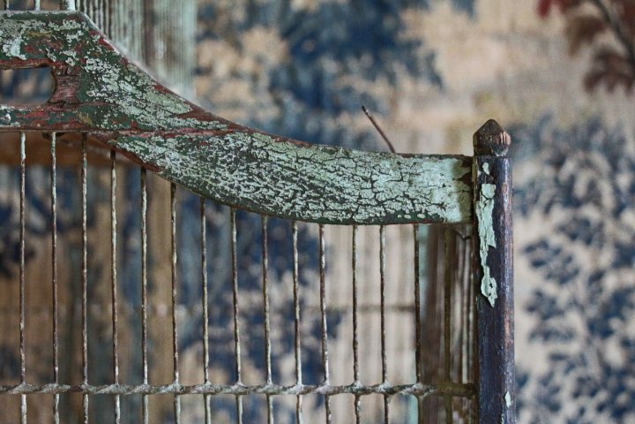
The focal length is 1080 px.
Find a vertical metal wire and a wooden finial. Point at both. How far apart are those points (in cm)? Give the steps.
Vertical metal wire: at (416, 314), depth ≈ 46.3 cm
Wooden finial: at (491, 140), depth ≈ 46.4 cm
Offset across the image ≈ 8.2 cm
Depth offset = 46.4 − 46.3 = 0.1 cm
Straight-line distance = √(offset across the image² + depth offset²) = √(8.2² + 0.1²) = 8.2 cm
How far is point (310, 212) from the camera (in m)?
0.471
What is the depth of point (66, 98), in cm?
47.4
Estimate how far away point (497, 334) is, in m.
0.470
